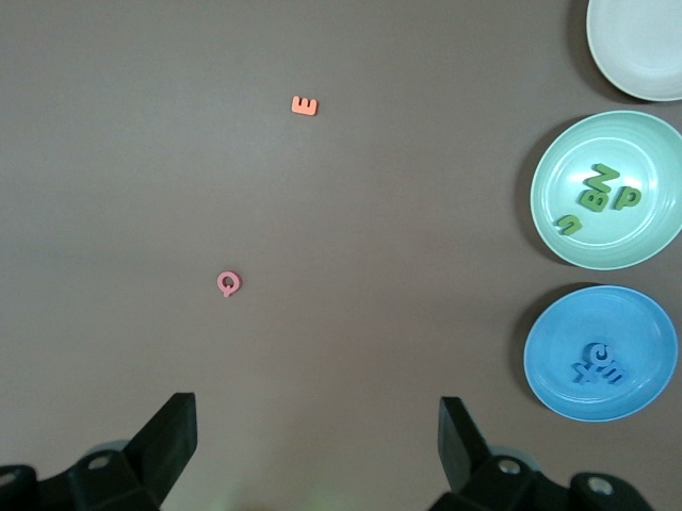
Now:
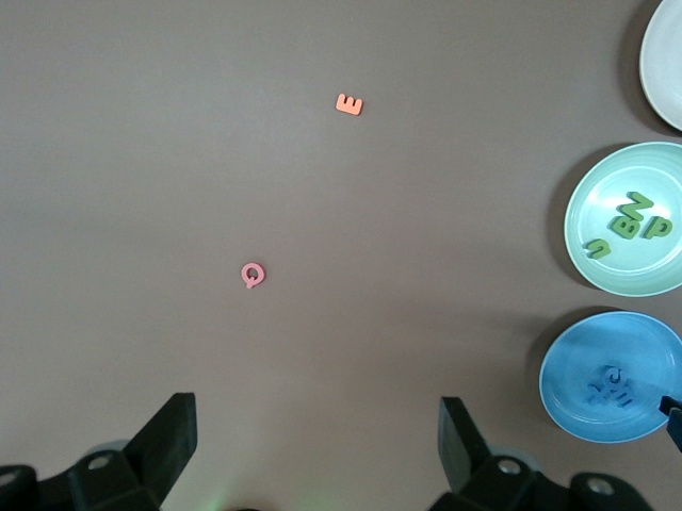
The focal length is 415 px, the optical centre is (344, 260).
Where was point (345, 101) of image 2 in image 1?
[300, 103]
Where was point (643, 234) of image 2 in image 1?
[612, 206]
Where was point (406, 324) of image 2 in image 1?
[385, 318]
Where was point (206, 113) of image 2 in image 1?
[167, 129]
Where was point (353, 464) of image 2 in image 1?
[348, 464]
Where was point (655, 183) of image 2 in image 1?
[619, 153]
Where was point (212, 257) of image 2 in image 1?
[188, 269]
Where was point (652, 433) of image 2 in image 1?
[646, 407]
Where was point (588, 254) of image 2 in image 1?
[560, 231]
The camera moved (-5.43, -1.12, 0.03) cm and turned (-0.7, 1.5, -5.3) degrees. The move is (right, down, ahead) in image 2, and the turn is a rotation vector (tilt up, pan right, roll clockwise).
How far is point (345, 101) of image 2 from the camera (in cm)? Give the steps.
In image 1: (300, 103)
Lens distortion: small
Without the rotation = (300, 103) rotated by (0.7, -1.5, 5.3) degrees = (304, 93)
Shift in x = 304 - 345 = -41 px
Pixels from centre = 304 - 344 = -40 px
Depth = (focal length × move right - pixels from centre × move ahead) / shift = (415 × (-5.43) - (-40) × 0.03) / (-41) = (-2253.45 - (-1.2)) / (-41) = -2252.25 / (-41) = 54.9 cm
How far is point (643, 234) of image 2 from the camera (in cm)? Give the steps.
In image 1: (612, 206)
Lens distortion: small
Without the rotation = (612, 206) rotated by (0.7, -1.5, 5.3) degrees = (601, 226)
Shift in x = 601 - 643 = -42 px
Pixels from centre = 601 - 344 = 257 px
Depth = (focal length × move right - pixels from centre × move ahead) / shift = (415 × (-5.43) - 257 × 0.03) / (-42) = (-2253.45 - 7.71) / (-42) = -2261.16 / (-42) = 53.8 cm
